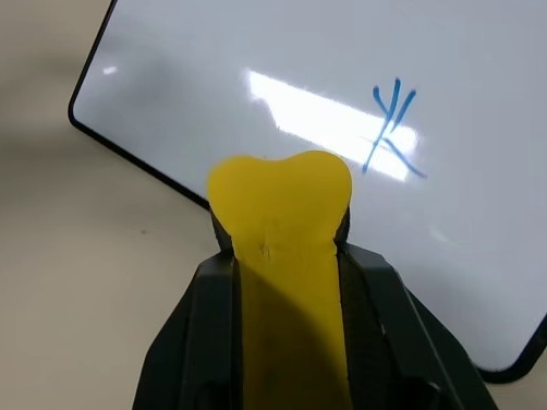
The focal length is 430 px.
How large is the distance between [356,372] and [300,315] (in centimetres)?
1.5

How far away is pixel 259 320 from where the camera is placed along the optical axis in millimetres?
87

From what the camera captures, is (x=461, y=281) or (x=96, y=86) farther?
(x=96, y=86)

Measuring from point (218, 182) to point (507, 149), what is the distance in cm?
12.8

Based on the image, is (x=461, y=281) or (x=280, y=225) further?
(x=461, y=281)

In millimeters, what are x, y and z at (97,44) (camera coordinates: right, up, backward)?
(-107, 98, -259)

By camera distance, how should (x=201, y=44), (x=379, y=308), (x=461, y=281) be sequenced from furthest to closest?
(x=201, y=44), (x=461, y=281), (x=379, y=308)

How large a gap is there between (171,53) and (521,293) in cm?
20.2

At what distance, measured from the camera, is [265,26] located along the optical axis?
0.22 meters

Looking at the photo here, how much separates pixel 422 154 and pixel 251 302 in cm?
12.2

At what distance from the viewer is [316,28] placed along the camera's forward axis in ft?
0.68

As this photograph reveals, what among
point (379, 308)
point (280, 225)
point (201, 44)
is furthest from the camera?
point (201, 44)

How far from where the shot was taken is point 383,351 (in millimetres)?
67

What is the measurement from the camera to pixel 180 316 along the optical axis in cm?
7.2

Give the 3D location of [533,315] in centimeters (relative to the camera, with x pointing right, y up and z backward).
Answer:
(9.5, -4.1, -16.1)

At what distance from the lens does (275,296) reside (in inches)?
3.48

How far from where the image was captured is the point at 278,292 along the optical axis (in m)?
0.09

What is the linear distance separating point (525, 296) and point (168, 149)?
0.576ft

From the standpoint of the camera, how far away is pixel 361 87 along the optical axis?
0.20 metres

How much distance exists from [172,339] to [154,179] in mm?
175

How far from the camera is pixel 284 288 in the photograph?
89 millimetres

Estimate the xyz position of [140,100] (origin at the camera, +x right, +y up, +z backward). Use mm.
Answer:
(-76, 59, -241)
